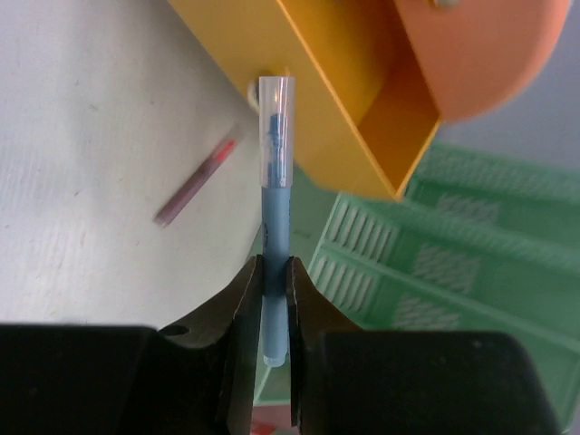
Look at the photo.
### Is the blue pen seen at (274,213) nearer to the point the photo was taken from than the red pen seen at (195,186)?
Yes

### Is the surface at (465,265) nearer to the point the photo was taken from than the surface at (263,391)?
No

### Is the surface at (483,140) nearer to the point the photo was taken from than the surface at (346,59)?
No

### Is the surface at (414,211) nearer to the point the photo was taken from than the surface at (146,304)?
No

### In three-dimensional space, how far apart are the red pen seen at (195,186) and the blue pen seen at (274,213)?
Between the red pen seen at (195,186) and the blue pen seen at (274,213), the distance is 20.9 centimetres.

### Checking: how far is the surface at (184,129) from my camera right now?
The picture puts the surface at (184,129) at a depth of 31.5 centimetres.

